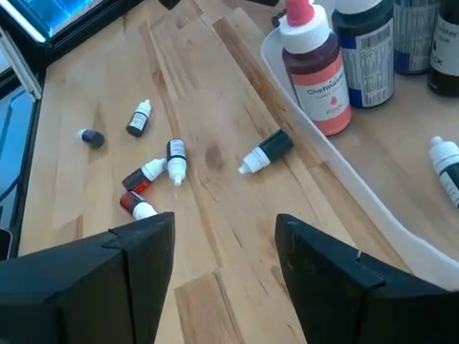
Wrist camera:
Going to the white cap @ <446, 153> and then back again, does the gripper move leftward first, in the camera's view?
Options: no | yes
no
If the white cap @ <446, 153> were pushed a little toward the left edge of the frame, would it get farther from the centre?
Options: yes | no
no
